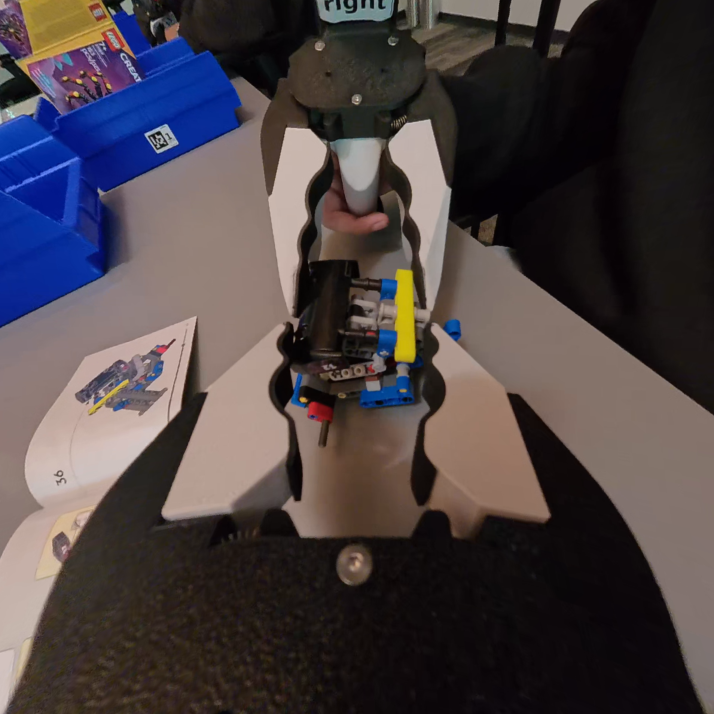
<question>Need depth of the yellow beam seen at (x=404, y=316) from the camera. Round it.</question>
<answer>Close to 0.14 m.</answer>
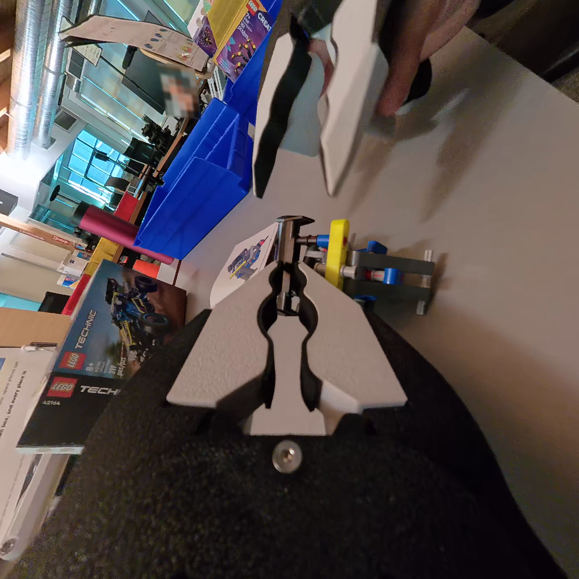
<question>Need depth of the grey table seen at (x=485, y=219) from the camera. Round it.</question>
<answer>Close to 0.15 m.</answer>
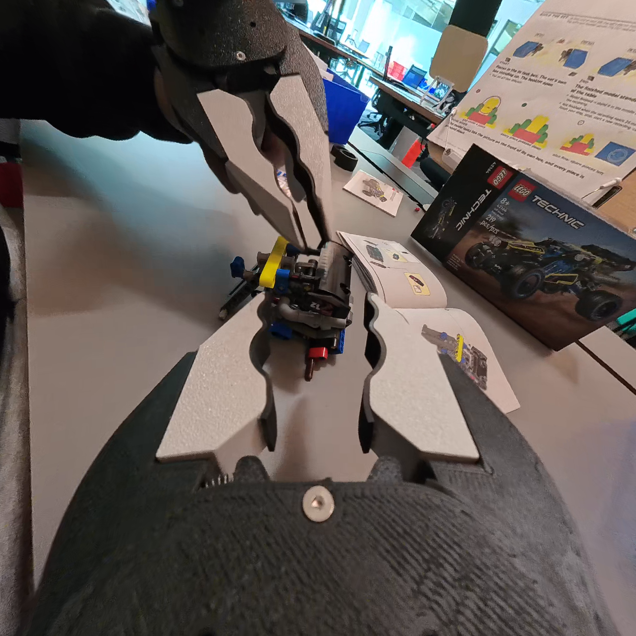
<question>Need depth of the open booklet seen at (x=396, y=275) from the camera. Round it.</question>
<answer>Close to 0.31 m.</answer>
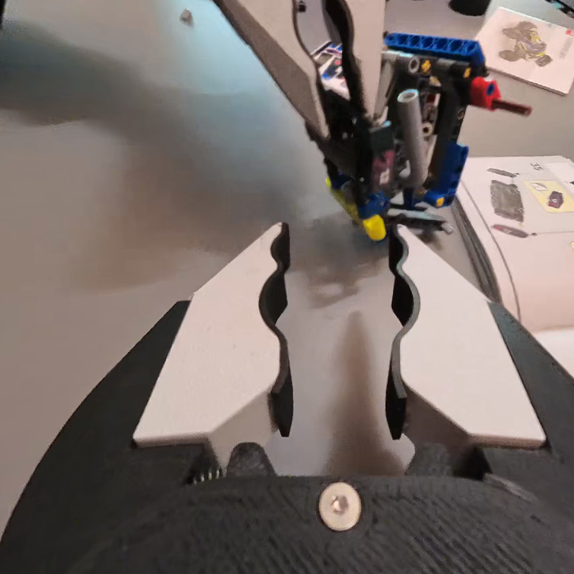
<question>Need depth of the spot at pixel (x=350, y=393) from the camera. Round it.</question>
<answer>Close to 0.17 m.</answer>
